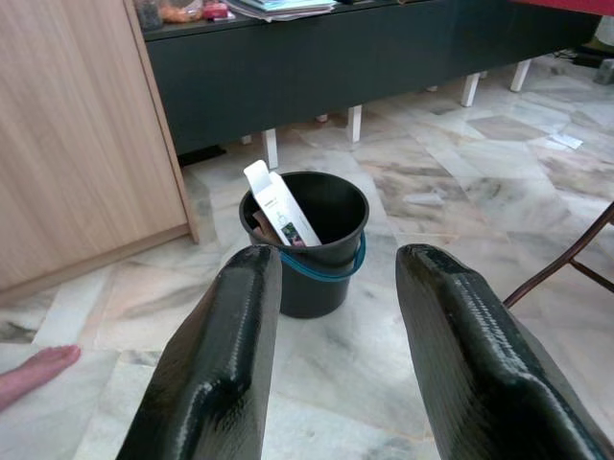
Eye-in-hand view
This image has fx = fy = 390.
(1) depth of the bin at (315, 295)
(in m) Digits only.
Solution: 0.894
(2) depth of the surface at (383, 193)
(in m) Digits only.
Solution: 1.367
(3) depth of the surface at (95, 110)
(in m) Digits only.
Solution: 0.847
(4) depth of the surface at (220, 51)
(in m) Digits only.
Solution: 1.059
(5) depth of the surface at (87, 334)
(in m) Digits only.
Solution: 0.943
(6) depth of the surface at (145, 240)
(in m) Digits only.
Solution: 1.096
